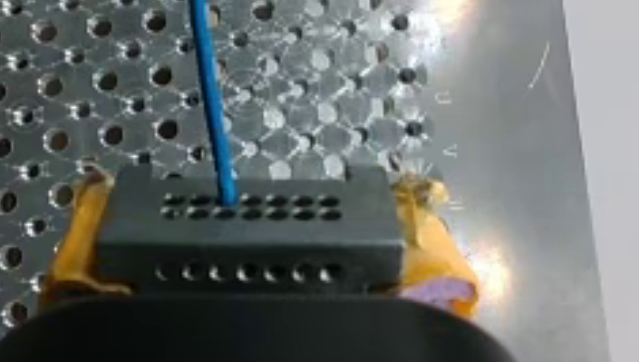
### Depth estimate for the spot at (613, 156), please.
336 mm.

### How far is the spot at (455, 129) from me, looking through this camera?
321 mm.

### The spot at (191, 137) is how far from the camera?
304 mm.

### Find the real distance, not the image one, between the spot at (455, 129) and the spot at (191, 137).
102 mm.

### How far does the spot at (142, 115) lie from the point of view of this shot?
301 mm.

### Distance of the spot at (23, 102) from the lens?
295 mm.

